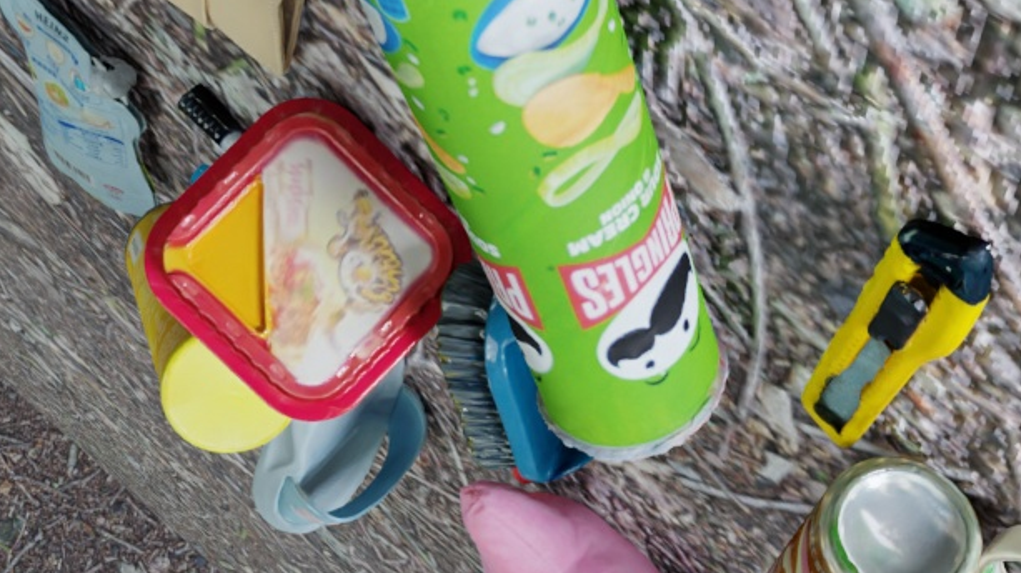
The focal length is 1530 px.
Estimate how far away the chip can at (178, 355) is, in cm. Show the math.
Edges: (134, 226), (260, 447)
Physical size parallel to the image plane ≈ 14.3 cm
Apparent size = sqrt((260 - 134)^2 + (447 - 226)^2) = 254 px
Depth = focal length * physical size / apparent size = 1530 * 14.3 / 254 = 86.1 cm
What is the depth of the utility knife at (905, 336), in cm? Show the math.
Edges: (963, 232), (835, 443)
Physical size parallel to the image plane ≈ 7.7 cm
Apparent size = sqrt((963 - 835)^2 + (443 - 232)^2) = 247 px
Depth = focal length * physical size / apparent size = 1530 * 7.7 / 247 = 47.7 cm
